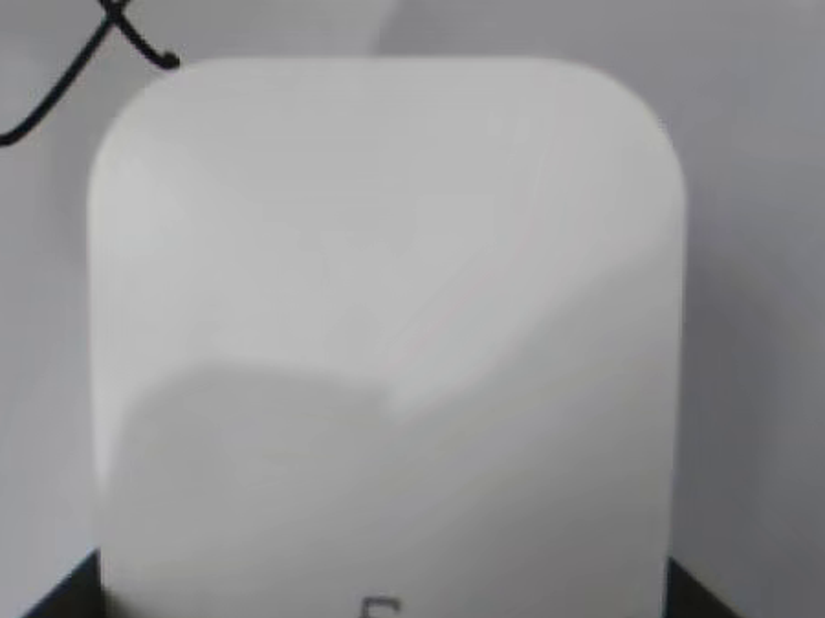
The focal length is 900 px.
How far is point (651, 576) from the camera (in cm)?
9.6
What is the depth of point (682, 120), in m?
0.159
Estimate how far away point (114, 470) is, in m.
0.096
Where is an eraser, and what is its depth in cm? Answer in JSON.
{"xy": [380, 422], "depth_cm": 9.2}
